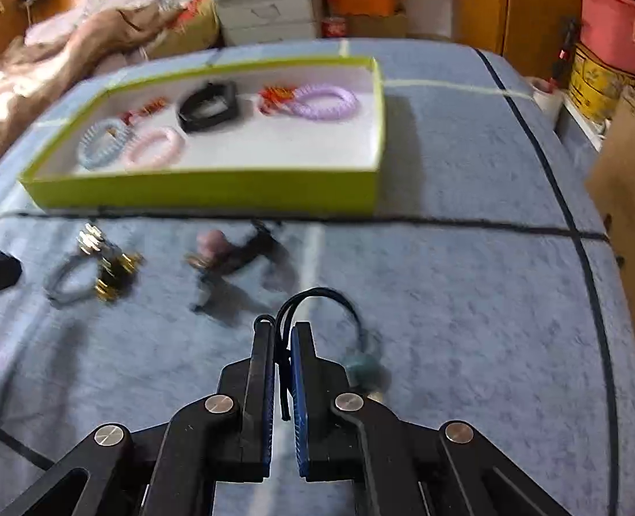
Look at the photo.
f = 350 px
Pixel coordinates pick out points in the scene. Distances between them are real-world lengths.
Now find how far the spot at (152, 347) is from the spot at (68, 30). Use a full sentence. Going straight from the spot at (68, 30) to the spot at (152, 347) covers 74.7 in.
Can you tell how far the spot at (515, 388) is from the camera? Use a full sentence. From the viewpoint of this photo, the spot at (515, 388) is 5.0 in away.
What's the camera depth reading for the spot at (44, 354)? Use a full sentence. Seen from the camera, the spot at (44, 354) lies at a depth of 5.9 in.
